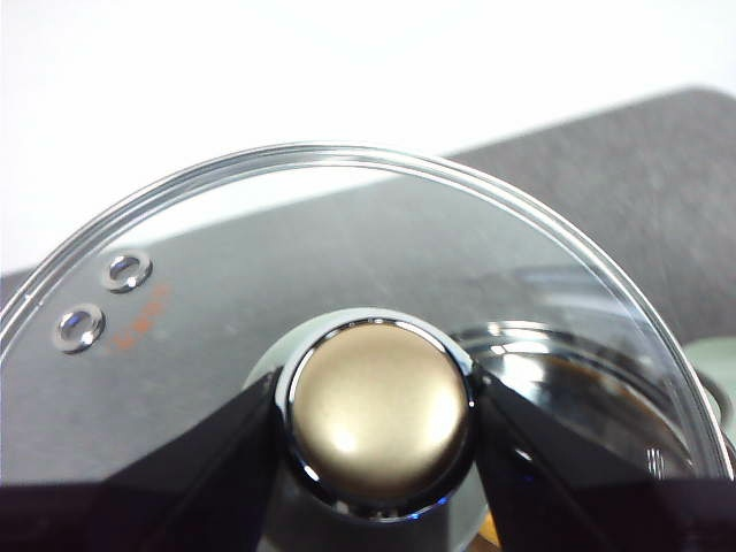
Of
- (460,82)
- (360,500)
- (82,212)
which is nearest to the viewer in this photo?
(360,500)

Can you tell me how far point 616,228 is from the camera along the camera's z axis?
679 millimetres

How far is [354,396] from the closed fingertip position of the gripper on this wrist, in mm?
30

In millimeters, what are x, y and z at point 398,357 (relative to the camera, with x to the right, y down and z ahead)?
(5, 17, 109)

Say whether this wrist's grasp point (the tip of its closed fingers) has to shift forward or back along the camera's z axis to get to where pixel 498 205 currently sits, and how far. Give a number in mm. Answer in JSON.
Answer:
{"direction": "forward", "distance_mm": 79}

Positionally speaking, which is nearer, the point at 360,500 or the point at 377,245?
the point at 360,500

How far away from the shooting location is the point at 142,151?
67.4cm

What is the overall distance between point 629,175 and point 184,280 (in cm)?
64.3

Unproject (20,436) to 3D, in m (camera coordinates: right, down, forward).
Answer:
(-0.363, 0.163, 0.533)

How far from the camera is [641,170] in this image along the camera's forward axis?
0.765 meters

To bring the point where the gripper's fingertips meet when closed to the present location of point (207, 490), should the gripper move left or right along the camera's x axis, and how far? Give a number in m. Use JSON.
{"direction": "left", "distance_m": 0.026}

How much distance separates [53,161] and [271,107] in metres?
0.276

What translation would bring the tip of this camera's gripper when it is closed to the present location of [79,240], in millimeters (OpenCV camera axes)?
(-105, -40, 53)

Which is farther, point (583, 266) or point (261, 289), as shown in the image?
point (261, 289)

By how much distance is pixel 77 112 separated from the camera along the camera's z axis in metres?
0.624

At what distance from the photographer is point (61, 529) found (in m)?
0.052

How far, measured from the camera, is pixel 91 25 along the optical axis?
0.578m

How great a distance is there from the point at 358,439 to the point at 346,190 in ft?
2.420

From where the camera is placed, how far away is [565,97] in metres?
0.833

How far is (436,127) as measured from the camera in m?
0.790

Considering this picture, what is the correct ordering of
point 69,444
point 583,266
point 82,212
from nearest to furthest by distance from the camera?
point 583,266
point 69,444
point 82,212

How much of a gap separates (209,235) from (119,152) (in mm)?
163

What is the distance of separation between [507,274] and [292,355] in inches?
21.59

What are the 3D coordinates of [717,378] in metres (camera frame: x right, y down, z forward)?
(0.318, 0.096, 0.491)

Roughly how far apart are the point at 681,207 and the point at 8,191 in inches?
33.91

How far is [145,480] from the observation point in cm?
8.0

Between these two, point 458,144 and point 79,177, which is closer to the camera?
point 79,177
